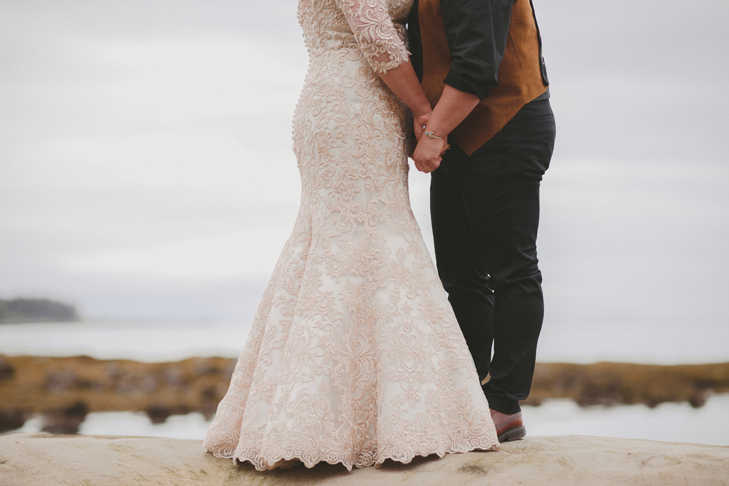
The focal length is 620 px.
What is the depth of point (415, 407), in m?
1.675
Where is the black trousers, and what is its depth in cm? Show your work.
Position in the image: (495, 248)
Edges: (494, 407), (524, 106)
Apparent span = √((524 - 494)² + (407 - 106)²) = 302 px
Actual span ≈ 92.0 cm
Distance = focal length × actual span / apparent span = 620 × 92.0 / 302 = 188.9 cm
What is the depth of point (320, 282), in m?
1.794
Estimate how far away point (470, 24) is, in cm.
173.9
